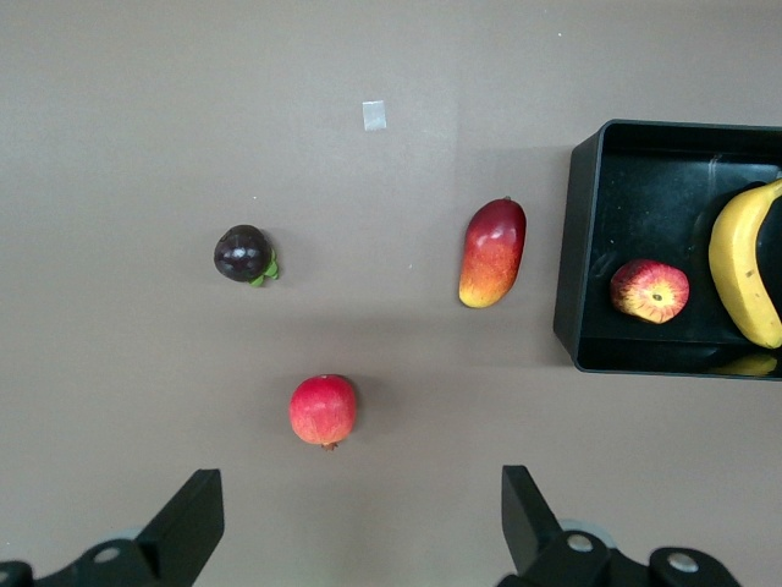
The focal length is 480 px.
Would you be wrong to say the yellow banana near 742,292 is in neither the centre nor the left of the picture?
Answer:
no
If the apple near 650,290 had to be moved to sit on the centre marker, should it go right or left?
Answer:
left
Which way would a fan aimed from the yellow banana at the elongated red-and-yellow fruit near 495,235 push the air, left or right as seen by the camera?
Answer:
left
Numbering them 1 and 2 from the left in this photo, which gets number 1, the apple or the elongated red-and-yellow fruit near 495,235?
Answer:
the elongated red-and-yellow fruit
